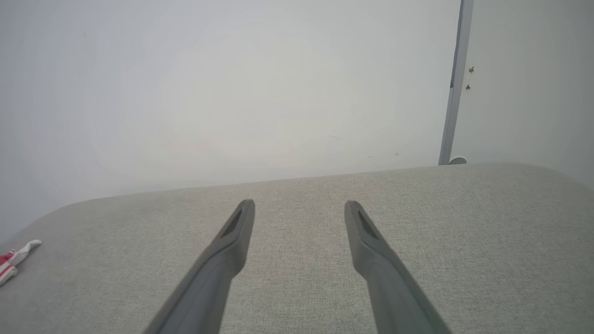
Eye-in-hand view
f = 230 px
Input: How far off is the point at 164,147 from whoever took this picture (cm)? No need to be exact.
Output: 55
Input: Distance of the point at 363,63 from the lens (cm)? No need to be exact.
Output: 43
Input: Which is nearer in depth, the point at 306,307 or the point at 511,99?
Output: point at 306,307
Input: How far back from the lens is the point at 291,137 (cm)? No need to be exact.
Output: 51
Input: Guess how far the point at 395,214 is from the lens. Answer in cm. No need to be exact.
Output: 28
Input: What distance separates the point at 266,245 from the camera (cm)? No need to be exact.
Output: 28
Input: What's the 3D distance the point at 363,63 to the point at 266,245 (cm)? No need to be exact.
Output: 37
